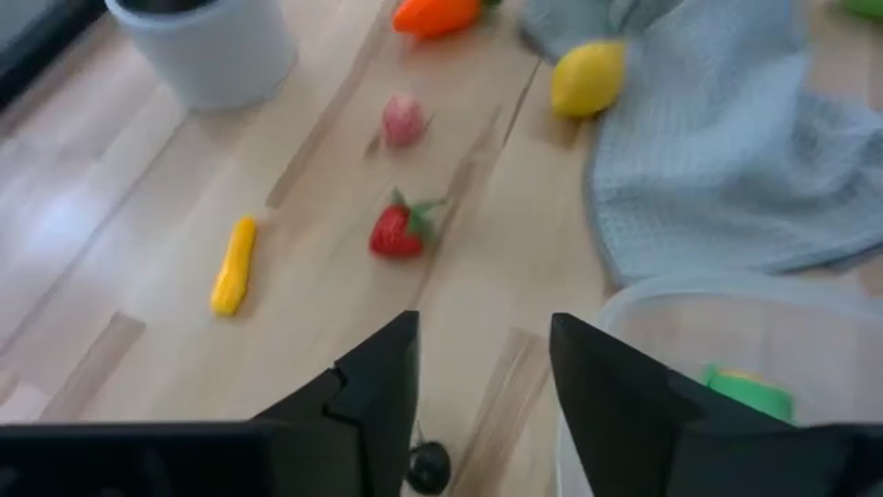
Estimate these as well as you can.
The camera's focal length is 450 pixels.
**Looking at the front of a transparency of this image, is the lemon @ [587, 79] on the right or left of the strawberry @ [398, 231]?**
right

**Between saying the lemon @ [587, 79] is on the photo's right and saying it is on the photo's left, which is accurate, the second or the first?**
the first

